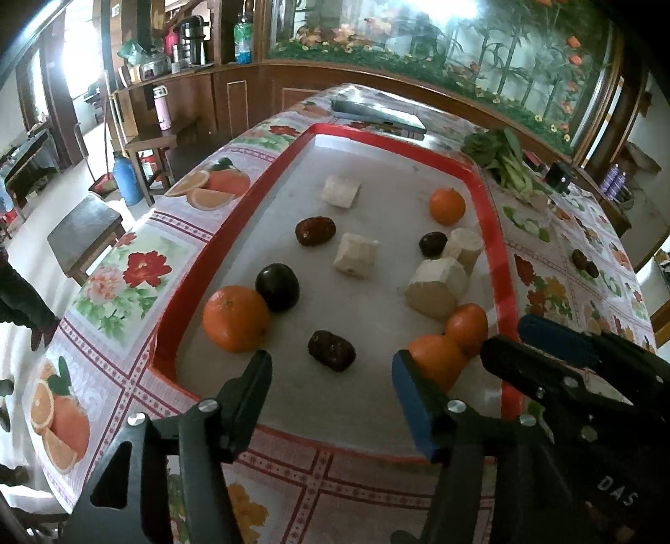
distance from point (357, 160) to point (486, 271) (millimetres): 181
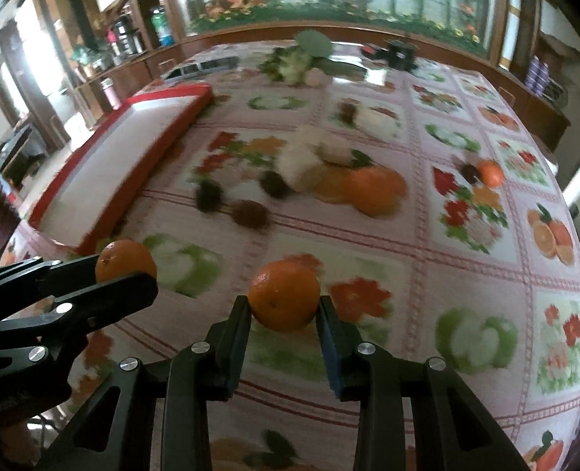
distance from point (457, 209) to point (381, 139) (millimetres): 110
